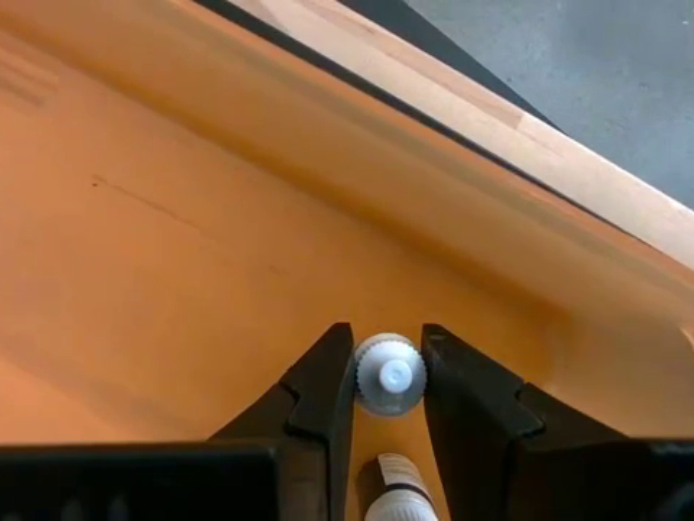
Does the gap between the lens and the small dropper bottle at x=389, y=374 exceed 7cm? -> Yes.
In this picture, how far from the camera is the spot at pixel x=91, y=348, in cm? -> 13.3
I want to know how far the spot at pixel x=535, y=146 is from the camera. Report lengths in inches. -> 5.5
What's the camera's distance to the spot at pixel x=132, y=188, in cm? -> 13.5
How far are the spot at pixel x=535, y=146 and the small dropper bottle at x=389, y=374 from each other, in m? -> 0.087
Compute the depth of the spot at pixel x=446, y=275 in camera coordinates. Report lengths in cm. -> 13.8
